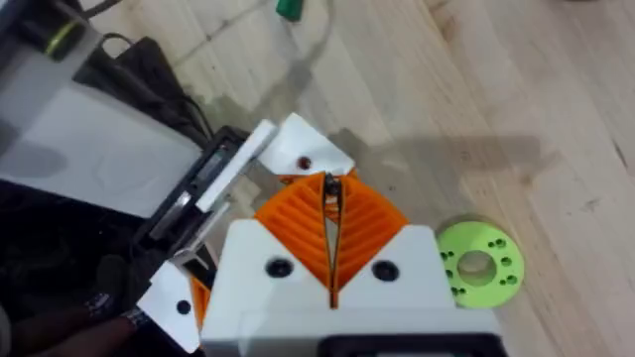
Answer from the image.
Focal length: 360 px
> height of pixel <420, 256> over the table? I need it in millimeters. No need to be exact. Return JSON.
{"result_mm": 308}
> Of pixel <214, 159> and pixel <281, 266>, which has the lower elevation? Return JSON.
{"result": "pixel <214, 159>"}
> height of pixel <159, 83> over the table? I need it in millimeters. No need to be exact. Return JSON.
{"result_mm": 18}
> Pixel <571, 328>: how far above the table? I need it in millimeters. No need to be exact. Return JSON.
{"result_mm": 0}
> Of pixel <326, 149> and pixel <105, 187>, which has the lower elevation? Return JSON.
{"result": "pixel <326, 149>"}
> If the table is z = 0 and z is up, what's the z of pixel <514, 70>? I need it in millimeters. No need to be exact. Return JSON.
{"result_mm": 0}
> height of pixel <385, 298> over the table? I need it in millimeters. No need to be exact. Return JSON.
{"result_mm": 322}
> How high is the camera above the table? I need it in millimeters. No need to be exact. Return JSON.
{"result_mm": 406}
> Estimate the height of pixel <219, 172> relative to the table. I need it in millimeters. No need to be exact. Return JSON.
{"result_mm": 198}
